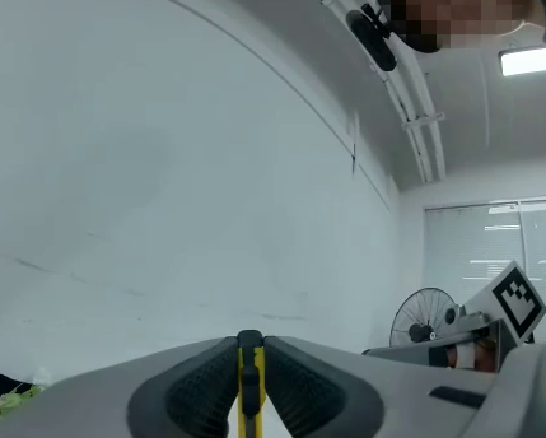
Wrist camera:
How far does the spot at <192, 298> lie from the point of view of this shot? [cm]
48.1 centimeters

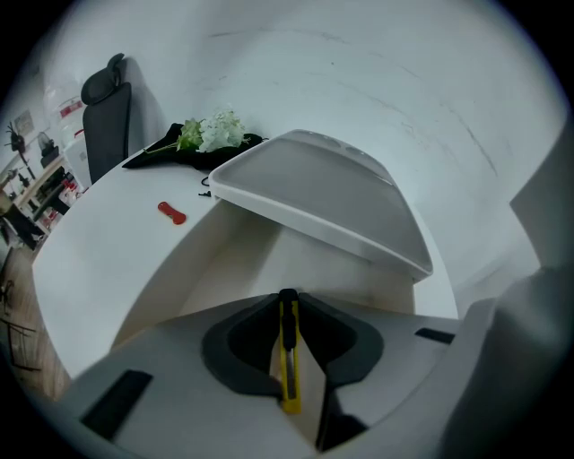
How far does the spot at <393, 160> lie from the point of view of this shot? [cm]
30.2 centimeters

